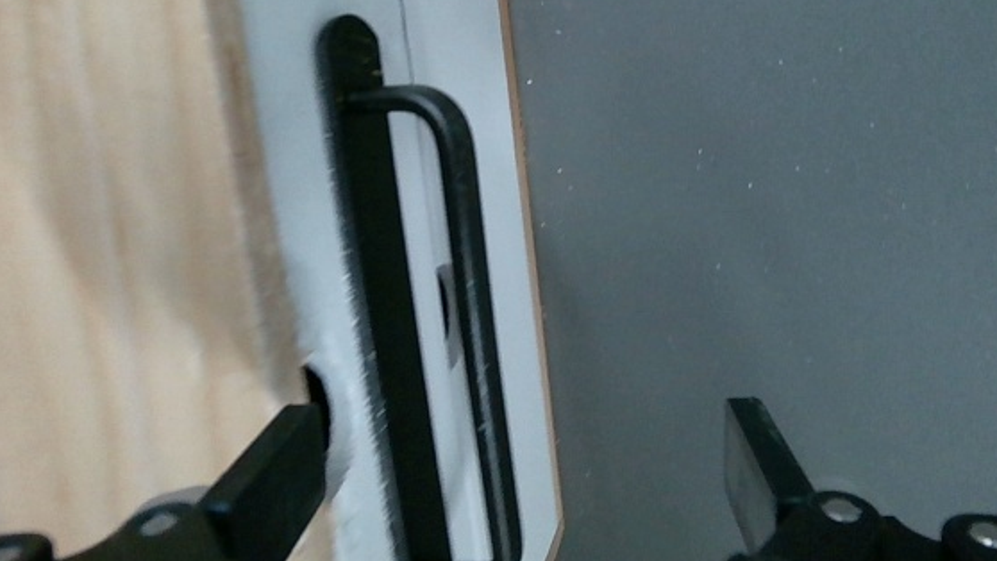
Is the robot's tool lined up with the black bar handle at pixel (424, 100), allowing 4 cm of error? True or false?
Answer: False.
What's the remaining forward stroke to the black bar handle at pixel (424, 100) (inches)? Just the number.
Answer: 1.4
